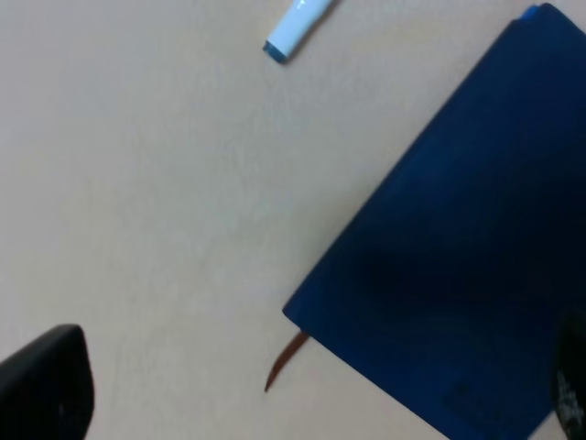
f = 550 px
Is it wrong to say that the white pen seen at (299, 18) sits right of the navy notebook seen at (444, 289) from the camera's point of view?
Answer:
Yes.
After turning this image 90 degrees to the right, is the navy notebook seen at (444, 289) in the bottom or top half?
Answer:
Bottom.
